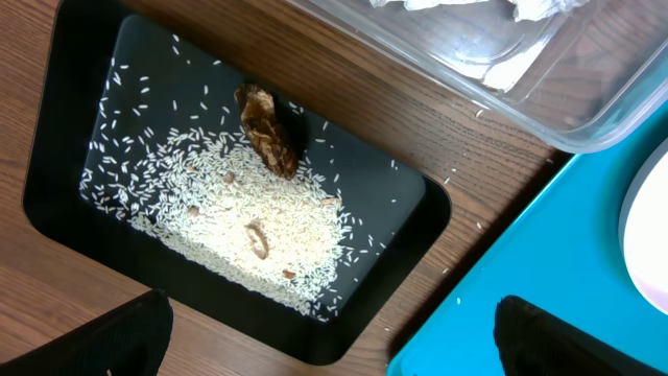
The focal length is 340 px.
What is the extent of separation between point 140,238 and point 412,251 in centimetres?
23.4

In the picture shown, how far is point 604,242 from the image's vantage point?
257 millimetres

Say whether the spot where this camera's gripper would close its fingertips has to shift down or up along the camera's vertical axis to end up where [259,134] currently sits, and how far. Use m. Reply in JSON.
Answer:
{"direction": "up", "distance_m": 0.071}

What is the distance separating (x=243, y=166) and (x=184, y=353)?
0.742 ft

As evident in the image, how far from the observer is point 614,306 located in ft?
0.91

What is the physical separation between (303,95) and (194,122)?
0.09 m

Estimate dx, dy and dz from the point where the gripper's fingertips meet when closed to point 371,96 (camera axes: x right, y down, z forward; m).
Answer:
(0.026, -0.099, 0.143)

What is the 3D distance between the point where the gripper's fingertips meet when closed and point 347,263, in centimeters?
19.5

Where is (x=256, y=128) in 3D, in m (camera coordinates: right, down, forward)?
(-0.054, -0.041, 0.231)

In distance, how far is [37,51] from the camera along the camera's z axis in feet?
0.83

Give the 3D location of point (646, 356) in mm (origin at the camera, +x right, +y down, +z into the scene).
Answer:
(268, 144, 290)

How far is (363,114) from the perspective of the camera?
24.3 centimetres

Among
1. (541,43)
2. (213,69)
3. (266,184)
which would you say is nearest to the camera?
(541,43)

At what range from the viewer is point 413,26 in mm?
217

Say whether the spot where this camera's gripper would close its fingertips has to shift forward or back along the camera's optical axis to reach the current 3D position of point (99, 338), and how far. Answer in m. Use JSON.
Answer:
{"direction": "back", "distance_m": 0.028}

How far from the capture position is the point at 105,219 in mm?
294

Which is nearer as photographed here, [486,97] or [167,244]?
[486,97]

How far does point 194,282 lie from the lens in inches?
11.60

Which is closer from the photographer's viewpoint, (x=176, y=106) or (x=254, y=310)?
(x=176, y=106)

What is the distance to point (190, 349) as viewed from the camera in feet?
1.15

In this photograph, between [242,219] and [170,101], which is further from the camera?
[242,219]

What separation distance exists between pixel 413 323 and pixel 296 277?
11.5 centimetres

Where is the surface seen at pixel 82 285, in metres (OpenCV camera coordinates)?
(-0.250, 0.096, 0.333)

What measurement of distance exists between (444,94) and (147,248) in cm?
27.4

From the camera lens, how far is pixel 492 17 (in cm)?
21.1

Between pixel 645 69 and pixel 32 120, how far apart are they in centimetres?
44.7

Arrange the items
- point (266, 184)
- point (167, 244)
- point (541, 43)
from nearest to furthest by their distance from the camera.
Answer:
point (541, 43), point (266, 184), point (167, 244)
